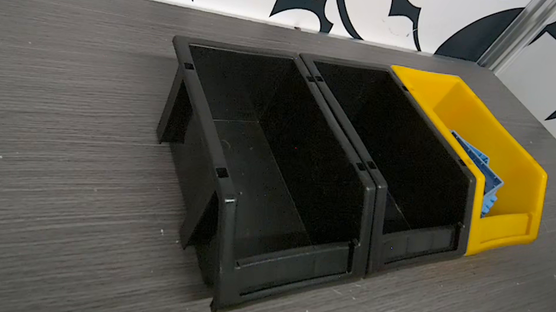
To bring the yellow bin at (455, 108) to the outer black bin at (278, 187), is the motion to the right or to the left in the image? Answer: left
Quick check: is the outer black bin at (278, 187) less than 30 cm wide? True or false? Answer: True
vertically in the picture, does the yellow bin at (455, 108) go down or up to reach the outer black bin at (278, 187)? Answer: down
